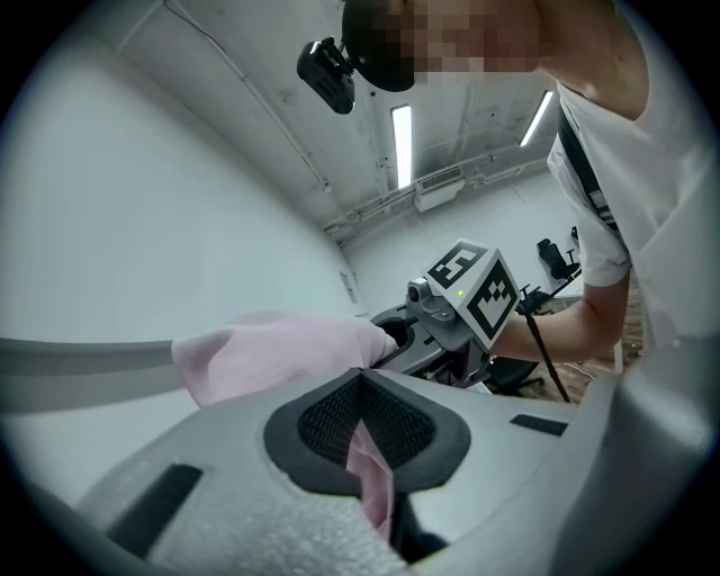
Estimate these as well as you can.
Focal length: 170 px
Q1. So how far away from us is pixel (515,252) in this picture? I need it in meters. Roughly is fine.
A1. 2.6

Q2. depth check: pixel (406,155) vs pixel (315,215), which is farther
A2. pixel (315,215)

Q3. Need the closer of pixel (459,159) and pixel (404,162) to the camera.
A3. pixel (404,162)

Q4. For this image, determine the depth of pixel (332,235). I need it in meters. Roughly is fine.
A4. 3.1

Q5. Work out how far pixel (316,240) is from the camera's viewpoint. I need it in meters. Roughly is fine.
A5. 2.3

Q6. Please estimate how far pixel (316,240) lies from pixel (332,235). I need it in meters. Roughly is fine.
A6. 0.8

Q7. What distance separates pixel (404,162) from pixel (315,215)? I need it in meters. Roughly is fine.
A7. 1.5

